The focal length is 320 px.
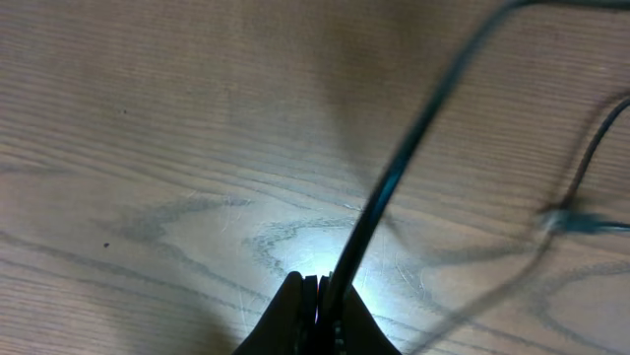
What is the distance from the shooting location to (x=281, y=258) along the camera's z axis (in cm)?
24.3

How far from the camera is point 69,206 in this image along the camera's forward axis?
0.814 feet

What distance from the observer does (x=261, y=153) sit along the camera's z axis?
0.23 metres

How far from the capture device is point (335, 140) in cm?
23.0

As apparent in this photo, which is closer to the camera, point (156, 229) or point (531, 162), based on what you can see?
point (531, 162)

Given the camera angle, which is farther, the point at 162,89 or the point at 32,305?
the point at 32,305

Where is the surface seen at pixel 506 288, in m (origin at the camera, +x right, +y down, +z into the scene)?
(0.141, 0.082, 0.236)

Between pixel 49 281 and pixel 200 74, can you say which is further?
pixel 49 281

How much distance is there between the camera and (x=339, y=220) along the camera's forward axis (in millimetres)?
237

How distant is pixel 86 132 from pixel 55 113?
1.07 inches

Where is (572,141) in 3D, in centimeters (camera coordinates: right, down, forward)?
(17.7, -2.5, 22.0)

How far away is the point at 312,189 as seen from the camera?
0.771ft

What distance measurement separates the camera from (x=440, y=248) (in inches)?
9.25

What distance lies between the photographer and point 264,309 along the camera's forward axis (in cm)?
24.9

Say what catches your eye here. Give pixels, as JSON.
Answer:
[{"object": "black cable", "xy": [394, 177]}]

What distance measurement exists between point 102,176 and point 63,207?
0.04m

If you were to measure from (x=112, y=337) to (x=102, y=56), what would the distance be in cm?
22.3

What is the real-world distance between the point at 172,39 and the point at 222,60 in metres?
0.04
